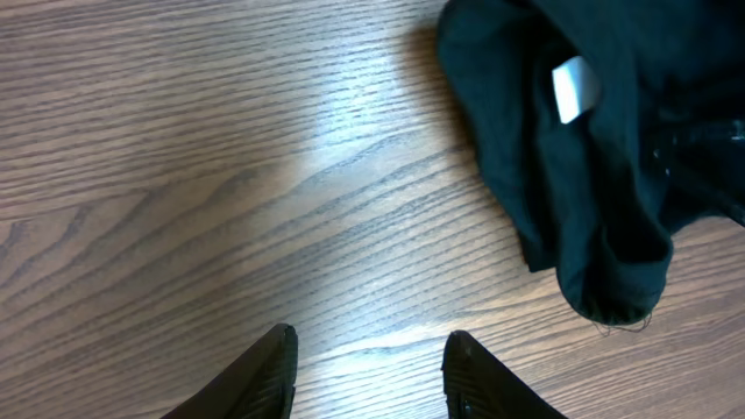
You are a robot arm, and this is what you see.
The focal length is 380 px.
- The small white tag @ <575, 79> is the target. How far do I shift sideways and vertically to align (centimetres)? A rough figure will do.
- right by 11 centimeters, up by 5 centimeters
- Range to the small white tag @ <575, 79> (centimetres)? A rough figure will do.
- 20 centimeters
